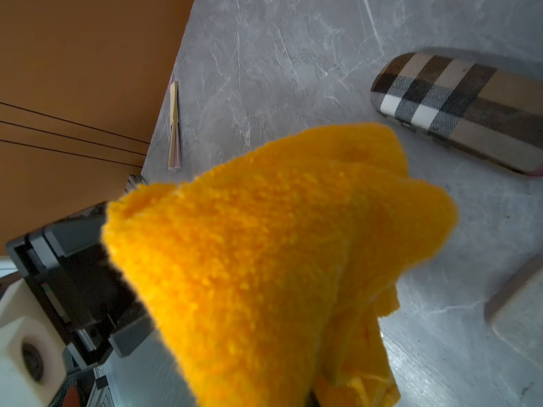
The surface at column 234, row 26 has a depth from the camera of 43.5cm.
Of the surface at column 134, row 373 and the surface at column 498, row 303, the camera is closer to the surface at column 498, row 303.
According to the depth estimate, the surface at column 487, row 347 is 20.3cm from the camera.
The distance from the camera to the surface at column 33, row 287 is 15.2cm.
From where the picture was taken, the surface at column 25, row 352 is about 10.0cm away.
